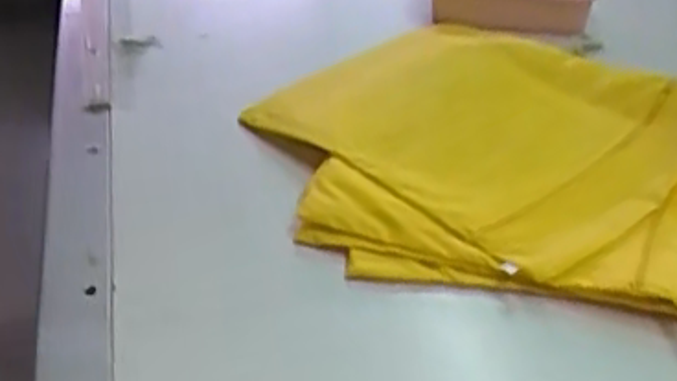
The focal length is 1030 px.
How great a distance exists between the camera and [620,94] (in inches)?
35.78

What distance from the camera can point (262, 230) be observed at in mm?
759

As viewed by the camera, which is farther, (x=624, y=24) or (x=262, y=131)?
(x=624, y=24)

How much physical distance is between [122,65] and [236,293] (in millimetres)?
393

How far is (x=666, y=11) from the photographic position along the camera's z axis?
1090 millimetres

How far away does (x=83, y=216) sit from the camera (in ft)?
2.604

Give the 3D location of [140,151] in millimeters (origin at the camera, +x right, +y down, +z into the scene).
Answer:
(-164, -32, 852)

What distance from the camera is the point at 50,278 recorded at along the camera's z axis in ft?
2.381

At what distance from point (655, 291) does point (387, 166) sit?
22.6cm

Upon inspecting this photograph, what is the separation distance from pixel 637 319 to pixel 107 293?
0.362m

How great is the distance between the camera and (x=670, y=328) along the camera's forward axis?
0.676 metres

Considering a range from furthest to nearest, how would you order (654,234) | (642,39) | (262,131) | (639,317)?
(642,39)
(262,131)
(654,234)
(639,317)

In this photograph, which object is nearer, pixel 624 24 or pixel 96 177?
pixel 96 177

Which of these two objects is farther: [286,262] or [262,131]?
[262,131]

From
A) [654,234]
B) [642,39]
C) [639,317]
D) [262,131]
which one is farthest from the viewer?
[642,39]

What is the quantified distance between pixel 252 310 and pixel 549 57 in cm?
41.2

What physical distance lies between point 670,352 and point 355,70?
39.7cm

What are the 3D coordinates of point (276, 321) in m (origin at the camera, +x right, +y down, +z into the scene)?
(-0.042, 0.088, 0.692)

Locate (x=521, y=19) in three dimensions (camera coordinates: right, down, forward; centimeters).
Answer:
(19.2, -18.0, 109.9)

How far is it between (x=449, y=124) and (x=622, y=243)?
178 mm

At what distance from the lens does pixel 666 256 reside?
2.426 feet

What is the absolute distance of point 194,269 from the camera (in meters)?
0.728

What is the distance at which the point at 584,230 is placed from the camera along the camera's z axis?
0.774 meters
